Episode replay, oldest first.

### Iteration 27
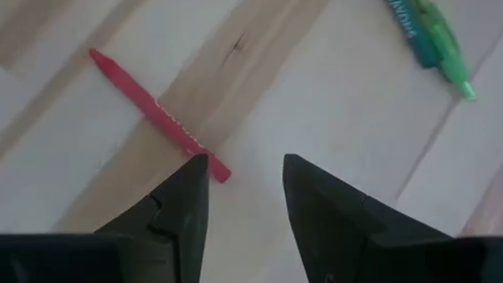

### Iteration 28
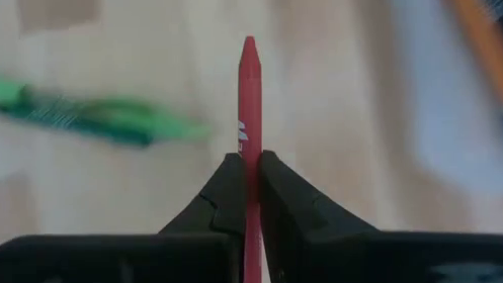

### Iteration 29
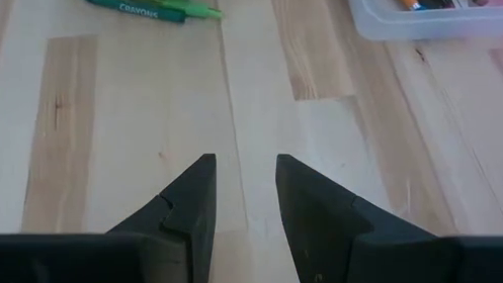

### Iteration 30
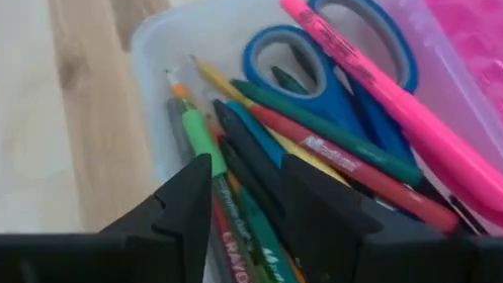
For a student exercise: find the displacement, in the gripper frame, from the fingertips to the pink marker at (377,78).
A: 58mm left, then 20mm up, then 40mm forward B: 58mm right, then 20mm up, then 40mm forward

B: 58mm right, then 20mm up, then 40mm forward

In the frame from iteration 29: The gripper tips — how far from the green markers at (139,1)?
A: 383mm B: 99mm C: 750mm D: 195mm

D: 195mm

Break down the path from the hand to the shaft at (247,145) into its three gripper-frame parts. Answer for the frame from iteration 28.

1mm left, then 11mm up, then 5mm back

